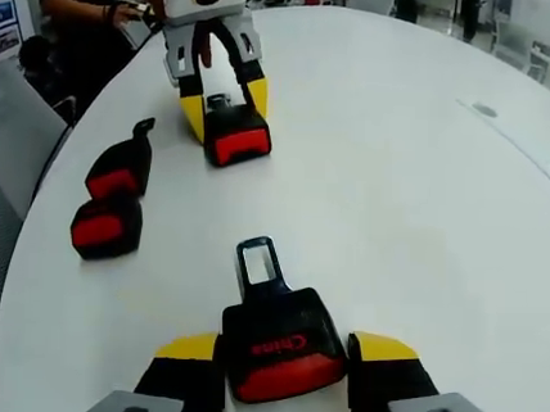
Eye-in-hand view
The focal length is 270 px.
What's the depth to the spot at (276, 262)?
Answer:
I'd estimate 0.158 m.
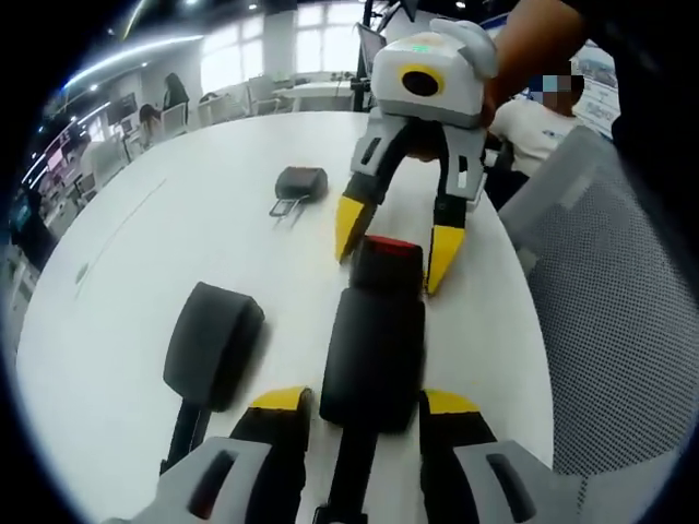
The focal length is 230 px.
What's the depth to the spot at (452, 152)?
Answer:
I'd estimate 0.139 m.
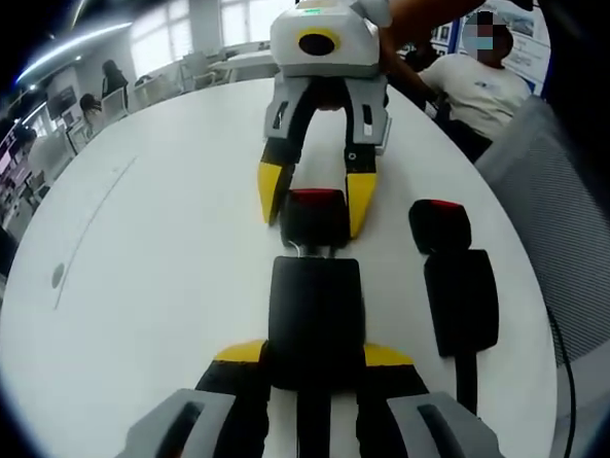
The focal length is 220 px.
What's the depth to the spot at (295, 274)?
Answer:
I'd estimate 0.123 m.
